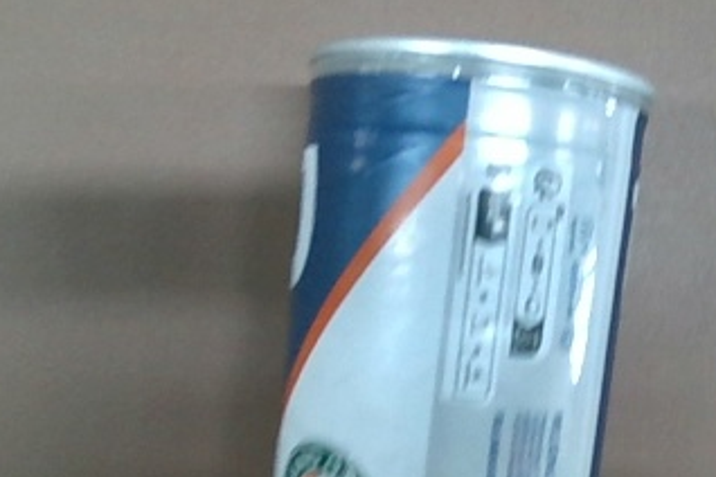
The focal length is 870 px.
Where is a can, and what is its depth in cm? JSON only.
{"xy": [469, 169], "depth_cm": 16.0}
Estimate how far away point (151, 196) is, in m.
0.228
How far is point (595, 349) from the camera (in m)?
0.178
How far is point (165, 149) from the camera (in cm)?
22.7
